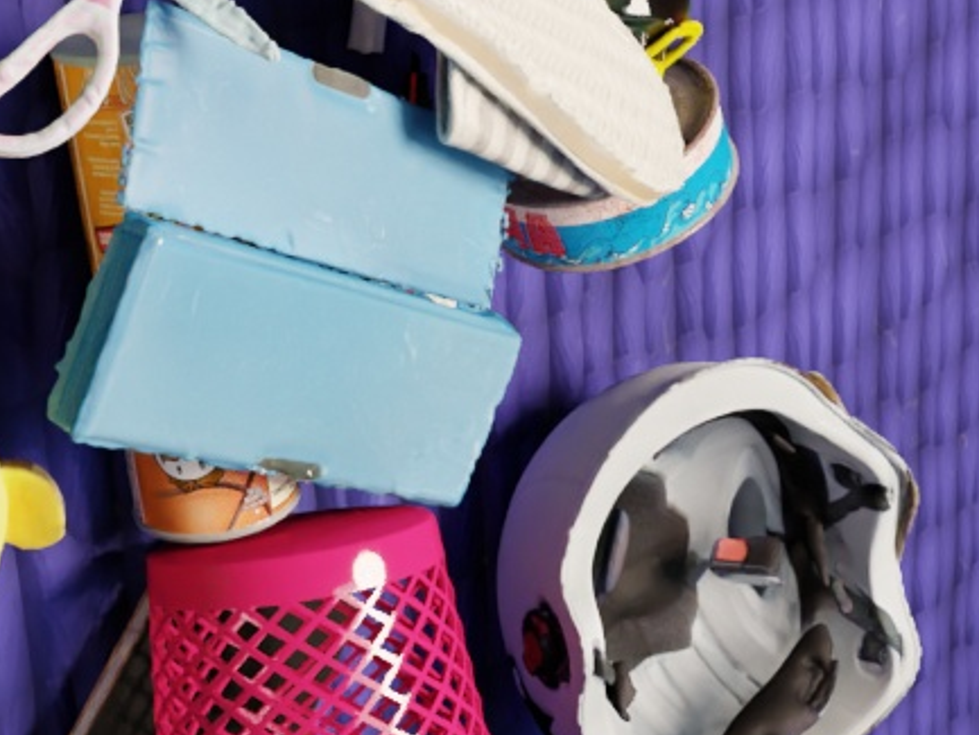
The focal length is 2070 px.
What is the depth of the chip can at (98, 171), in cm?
88.1
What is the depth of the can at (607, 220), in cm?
105.0
